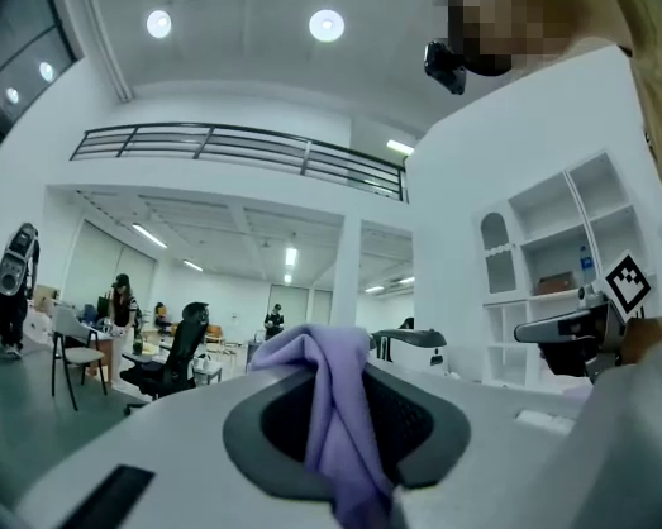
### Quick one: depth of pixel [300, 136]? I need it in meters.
Approximately 2.727 m.

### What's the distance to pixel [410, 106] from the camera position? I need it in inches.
Approximately 127.8 in.

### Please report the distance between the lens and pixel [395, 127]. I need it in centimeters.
Approximately 356.0 cm.

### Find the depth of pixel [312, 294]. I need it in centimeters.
Approximately 694.6 cm.

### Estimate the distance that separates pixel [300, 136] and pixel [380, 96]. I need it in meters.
Approximately 2.082 m.

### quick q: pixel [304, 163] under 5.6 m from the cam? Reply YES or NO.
YES.

